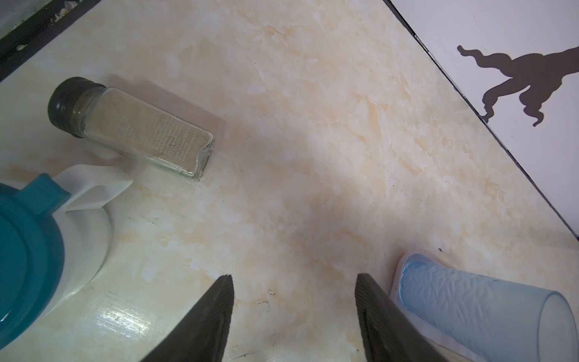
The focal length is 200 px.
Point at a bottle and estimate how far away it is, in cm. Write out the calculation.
Pixel: (95, 112)
Endpoints: (120, 153), (140, 100)
Span in pixels = sqrt((140 - 120)^2 + (153 - 100)^2) = 57 px
Actual span ≈ 4.2 cm
Depth = focal length * actual span / span in pixels = 200 * 4.2 / 57 = 14.7 cm
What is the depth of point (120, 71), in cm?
19.1
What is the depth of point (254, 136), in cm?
23.6
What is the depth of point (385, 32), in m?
0.347
